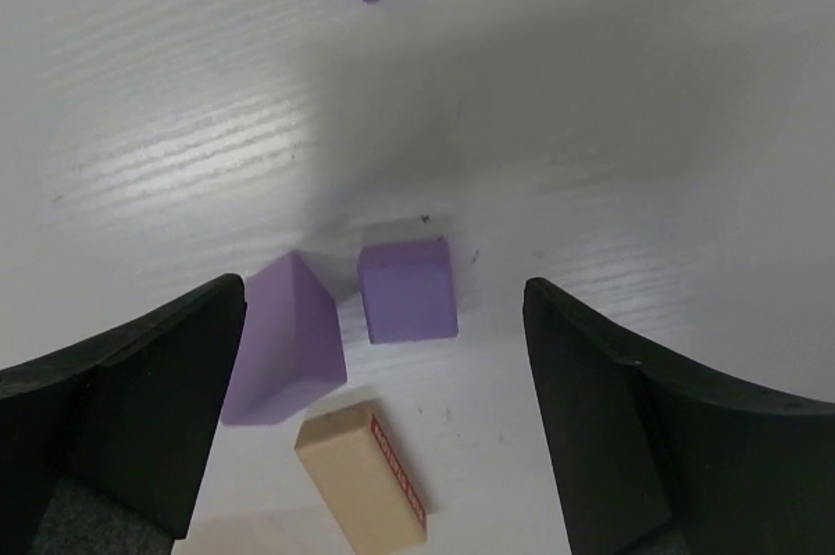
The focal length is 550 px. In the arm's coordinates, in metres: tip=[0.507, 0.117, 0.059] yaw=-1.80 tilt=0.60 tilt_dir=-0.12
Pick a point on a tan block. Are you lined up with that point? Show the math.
Tan block: pixel (363, 480)
Going straight down, the gripper lands at: (390, 259)
Offset right in the picture ≈ -0.010 m
Offset up in the picture ≈ -0.088 m
Picture right, in the arm's axes = (cos(yaw), sin(yaw)) = (cos(-1.80), sin(-1.80)) = (-0.227, -0.974)
Picture up, in the arm's axes = (-sin(yaw), cos(yaw)) = (0.974, -0.227)
Move = offset right × picture right + offset up × picture up = -0.010 × (-0.227, -0.974) + (-0.088) × (0.974, -0.227) = (-0.083, 0.030) m
New position = tip + move = (0.507, 0.117) + (-0.083, 0.030) = (0.424, 0.147) m
Distance to move = √((-0.083)² + 0.030²) = 0.088 m
Lined up (within 0.02 m)? 0.088 ≥ 0.02, so no
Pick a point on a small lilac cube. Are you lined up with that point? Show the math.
Small lilac cube: pixel (409, 292)
Going straight down, the gripper lands at: (390, 259)
Offset right in the picture ≈ 0.006 m
Offset up in the picture ≈ -0.011 m
Picture right, in the arm's axes = (cos(yaw), sin(yaw)) = (cos(-1.80), sin(-1.80)) = (-0.227, -0.974)
Picture up, in the arm's axes = (-sin(yaw), cos(yaw)) = (0.974, -0.227)
Move = offset right × picture right + offset up × picture up = 0.006 × (-0.227, -0.974) + (-0.011) × (0.974, -0.227) = (-0.012, -0.003) m
New position = tip + move = (0.507, 0.117) + (-0.012, -0.003) = (0.495, 0.114) m
Distance to move = √((-0.012)² + (-0.003)²) = 0.012 m
Lined up (within 0.02 m)? 0.012 < 0.02, so yes
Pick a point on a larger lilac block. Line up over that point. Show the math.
Larger lilac block: pixel (284, 340)
Going straight down, the gripper lands at: (390, 259)
Offset right in the picture ≈ -0.029 m
Offset up in the picture ≈ -0.019 m
Picture right, in the arm's axes = (cos(yaw), sin(yaw)) = (cos(-1.80), sin(-1.80)) = (-0.227, -0.974)
Picture up, in the arm's axes = (-sin(yaw), cos(yaw)) = (0.974, -0.227)
Move = offset right × picture right + offset up × picture up = -0.029 × (-0.227, -0.974) + (-0.019) × (0.974, -0.227) = (-0.012, 0.033) m
New position = tip + move = (0.507, 0.117) + (-0.012, 0.033) = (0.495, 0.150) m
Distance to move = √((-0.012)² + 0.033²) = 0.035 m
Lined up before moving (within 0.02 m)? 0.035 ≥ 0.02, so no
